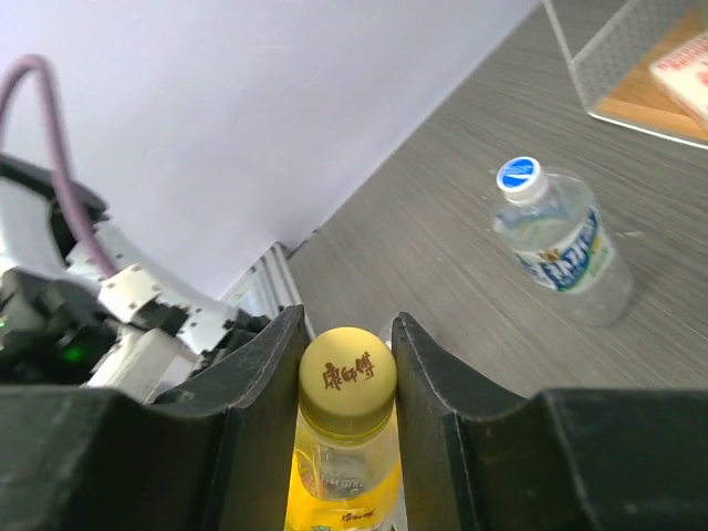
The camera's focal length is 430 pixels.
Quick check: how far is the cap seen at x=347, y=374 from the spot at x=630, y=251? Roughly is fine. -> 40 cm
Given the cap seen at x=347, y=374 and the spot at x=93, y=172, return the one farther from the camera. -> the spot at x=93, y=172
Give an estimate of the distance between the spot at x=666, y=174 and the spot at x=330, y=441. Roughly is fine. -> 47 cm
